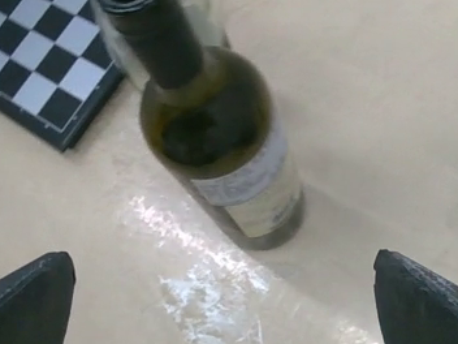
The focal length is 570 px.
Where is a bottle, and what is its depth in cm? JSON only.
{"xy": [212, 132], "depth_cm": 28.4}
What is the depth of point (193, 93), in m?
0.267
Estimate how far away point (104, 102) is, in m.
0.540
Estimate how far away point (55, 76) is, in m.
0.549
